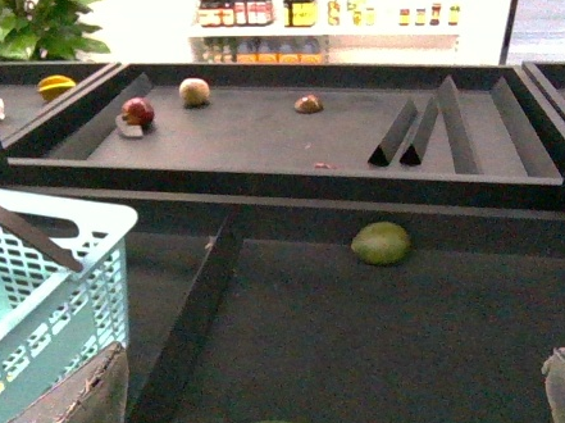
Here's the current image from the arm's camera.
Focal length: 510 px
Which side of the image should the lemon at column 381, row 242 move toward to become horizontally centred? left
Is the lemon over 2 inches wide? yes
Tell me which way the dark shelf tray at column 413, row 359 should move sideways to be centred in the frame. left
To place the dark shelf tray at column 413, row 359 at the lemon, would a person move it down or up in the picture? up
